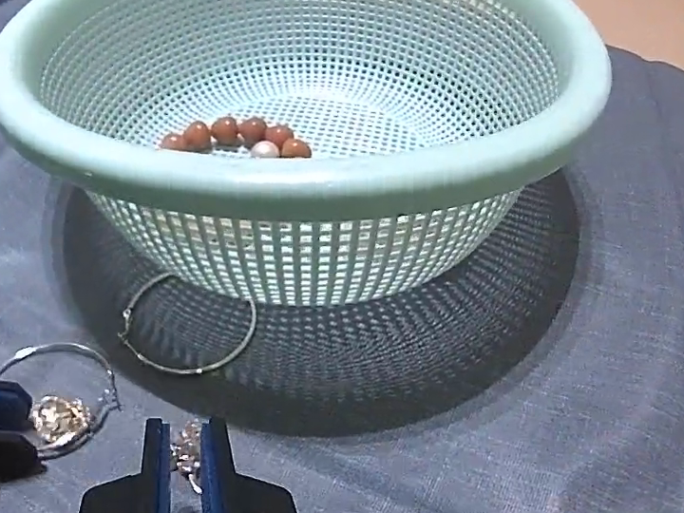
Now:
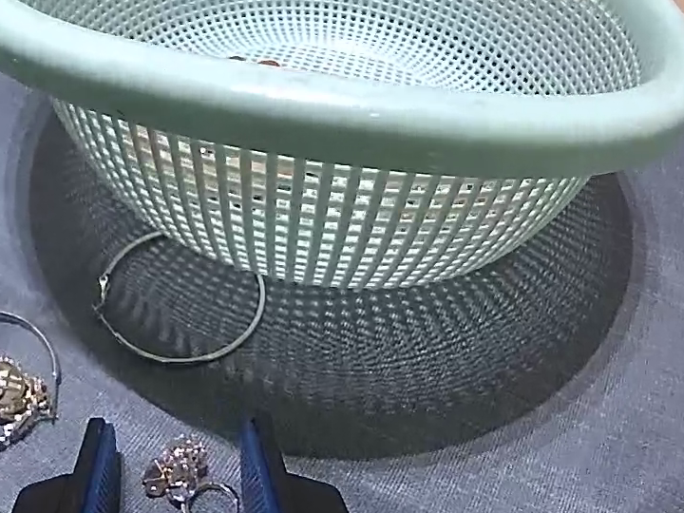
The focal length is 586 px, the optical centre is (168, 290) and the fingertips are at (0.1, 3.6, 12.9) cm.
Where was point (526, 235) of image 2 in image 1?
[471, 246]
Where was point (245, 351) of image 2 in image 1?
[241, 360]
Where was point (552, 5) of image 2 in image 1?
[497, 38]
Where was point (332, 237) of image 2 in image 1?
[306, 270]
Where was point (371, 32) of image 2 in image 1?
[349, 78]
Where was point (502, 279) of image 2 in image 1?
[454, 287]
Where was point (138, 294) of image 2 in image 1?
[155, 322]
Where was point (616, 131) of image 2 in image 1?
[515, 159]
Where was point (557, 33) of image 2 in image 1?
[503, 63]
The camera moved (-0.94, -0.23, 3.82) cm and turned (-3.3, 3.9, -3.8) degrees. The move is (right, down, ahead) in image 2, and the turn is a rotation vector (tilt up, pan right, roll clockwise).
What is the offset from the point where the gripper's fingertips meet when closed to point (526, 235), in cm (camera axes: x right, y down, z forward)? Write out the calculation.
In image 1: (471, 246)
Lens distortion: too large to triangulate
Estimated depth ≈ 12.5 cm
Right of the camera ≈ 8.9 cm
Down from the camera ≈ -1.4 cm
From the fingertips = (right, down, depth) - fingertips = (8.9, -1.4, 12.5) - (0.1, 3.6, 12.9) = (8.8, -5.0, -0.4) cm
Would the fingertips close on that exact spot? no
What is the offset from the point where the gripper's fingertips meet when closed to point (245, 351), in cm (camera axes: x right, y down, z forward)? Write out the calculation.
In image 1: (241, 360)
Lens distortion: small
Without the rotation = (241, 360) rotated by (3.3, -3.9, 3.8) degrees = (197, 329)
Shift in x = 197 - 245 = -48 px
Pixels from centre = 197 - 168 = 29 px
Depth = (focal length * move right - pixels from centre * move ahead) / shift = (586 * (-0.94) - 29 * 3.82) / (-48) = (-550.84 - 110.78) / (-48) = -661.62 / (-48) = 13.8 cm
Right of the camera = (x - centre x) * depth / focal length = (245 - 168) * 13.8 / 586 = 1.8 cm
Down from the camera = (y - centre y) * depth / focal length = (351 - 290) * 13.8 / 586 = 1.4 cm
From the fingertips = (right, down, depth) - fingertips = (1.8, 1.4, 13.8) - (0.1, 3.6, 12.9) = (1.7, -2.2, 0.9) cm
Would the fingertips close on that exact spot? no
